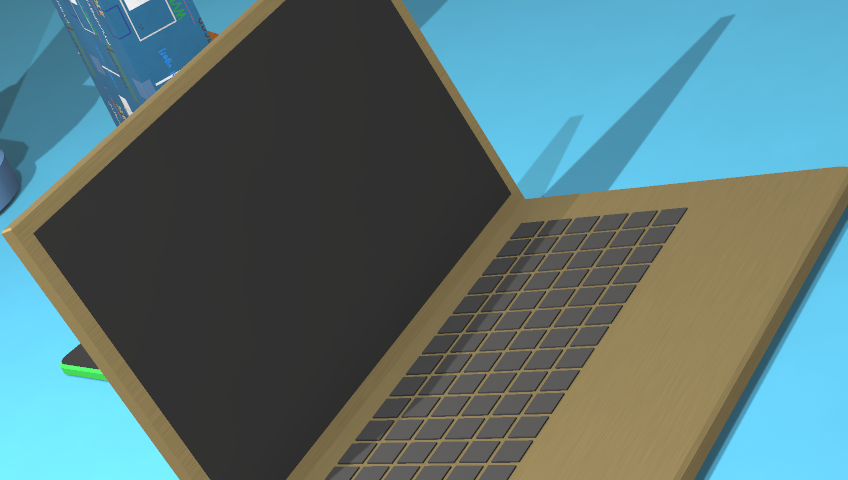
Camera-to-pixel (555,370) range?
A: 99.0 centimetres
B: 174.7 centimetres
A
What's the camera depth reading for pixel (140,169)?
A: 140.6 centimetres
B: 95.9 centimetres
B
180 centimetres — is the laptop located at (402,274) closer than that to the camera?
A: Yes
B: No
A
